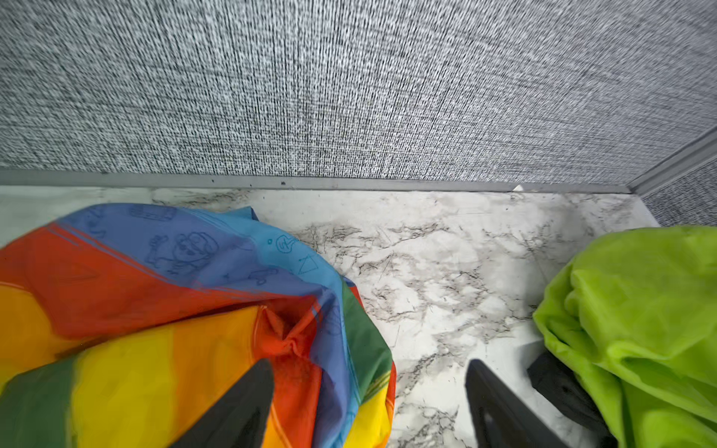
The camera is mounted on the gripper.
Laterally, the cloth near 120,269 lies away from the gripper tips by 7.0 in left.
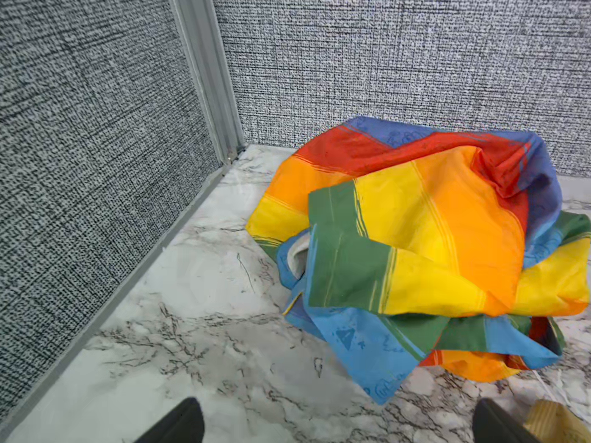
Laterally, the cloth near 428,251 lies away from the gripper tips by 2.5 in right.
